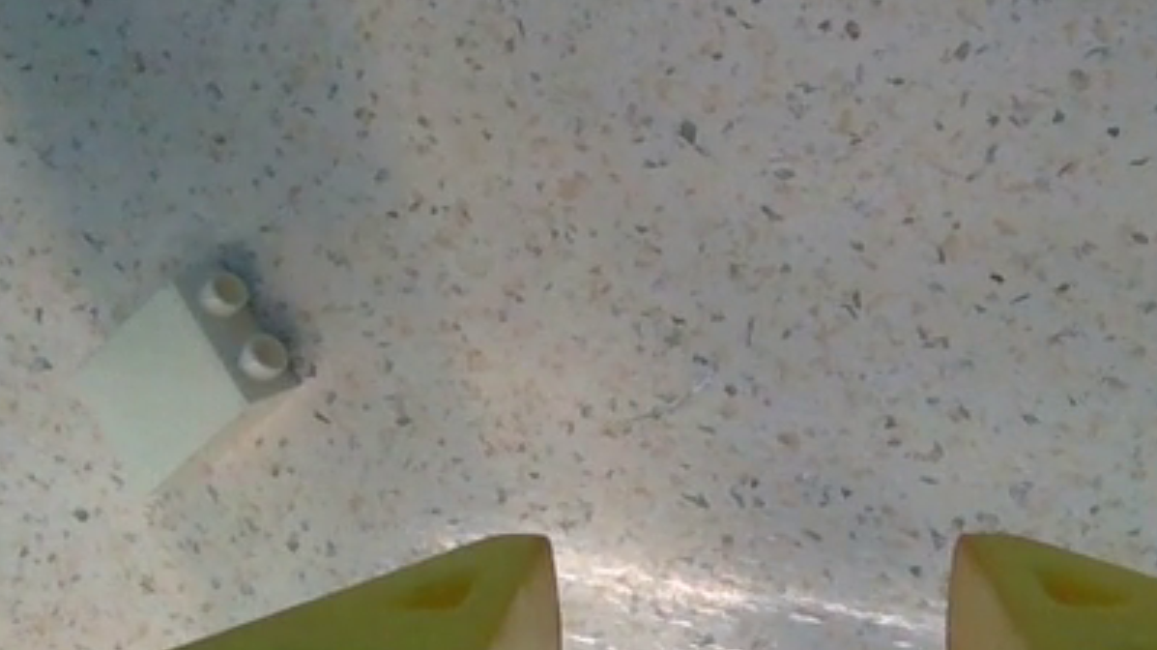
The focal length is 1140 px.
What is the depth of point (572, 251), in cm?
21.6
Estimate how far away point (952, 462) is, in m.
0.194
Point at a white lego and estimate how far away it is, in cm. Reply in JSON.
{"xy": [187, 369], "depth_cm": 23.0}
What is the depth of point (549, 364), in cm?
22.0
